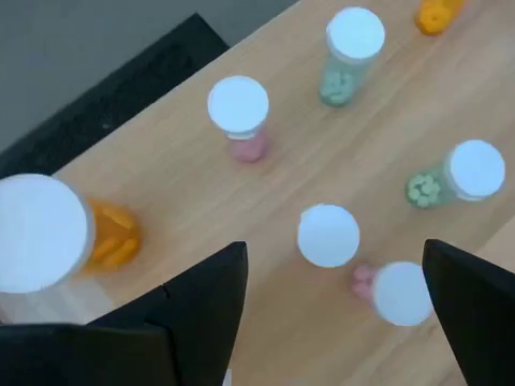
[request] If only the gripper can move, must it move right to line up with the pink bottle at pixel (x=237, y=100)?
A) Yes
B) No
[reply] B
[request] Seen from the wrist camera, is moving the pink bottle at pixel (x=237, y=100) toward the white cap at pixel (x=27, y=226) a move to the right or to the left?
A) right
B) left
[reply] B
[request] The orange bottle at pixel (x=430, y=23): which way does the white cap at pixel (x=27, y=226) have to move to get there, right or left?
A) left
B) right
[reply] B
